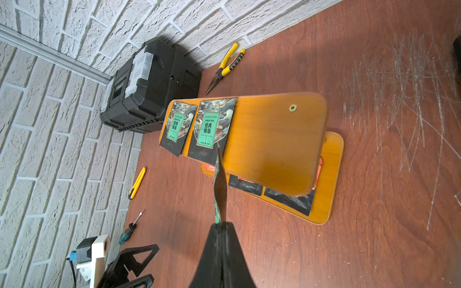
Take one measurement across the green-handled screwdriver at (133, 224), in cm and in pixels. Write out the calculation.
Real size ≈ 16.0 cm
Endpoints: (120, 244), (143, 211)
Size in pixels = sqrt((143 - 120)^2 + (244 - 211)^2) = 40 px
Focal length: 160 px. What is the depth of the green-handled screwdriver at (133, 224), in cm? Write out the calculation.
Distance = focal length * real size / size in pixels = 160 * 16.0 / 40 = 64.0 cm
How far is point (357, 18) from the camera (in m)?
0.278
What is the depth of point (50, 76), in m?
0.604
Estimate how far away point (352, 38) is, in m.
0.277
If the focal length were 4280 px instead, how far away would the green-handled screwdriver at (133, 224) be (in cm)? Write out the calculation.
Distance = focal length * real size / size in pixels = 4280 * 16.0 / 40 = 1712.0 cm
